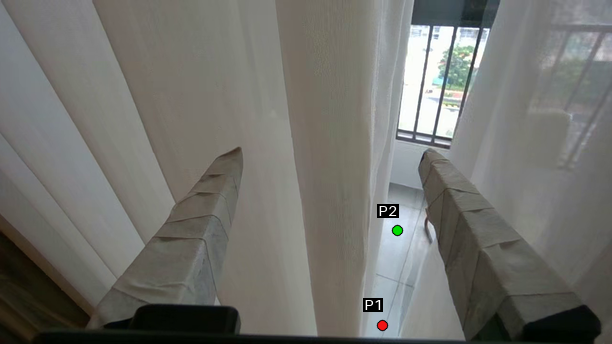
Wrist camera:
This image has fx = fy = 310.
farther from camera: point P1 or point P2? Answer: point P2
